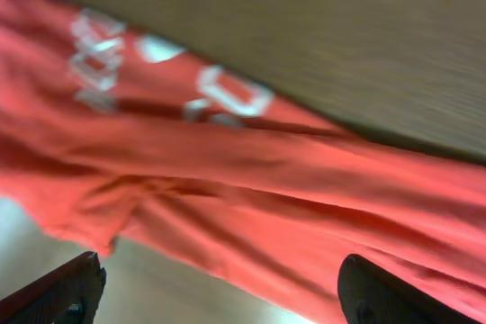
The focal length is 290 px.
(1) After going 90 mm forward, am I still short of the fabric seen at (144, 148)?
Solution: yep
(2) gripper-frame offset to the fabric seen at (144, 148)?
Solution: left: 2.8 in, down: 1.2 in, forward: 6.9 in
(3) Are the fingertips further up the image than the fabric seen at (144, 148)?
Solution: nope
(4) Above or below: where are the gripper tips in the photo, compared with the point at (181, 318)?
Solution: above
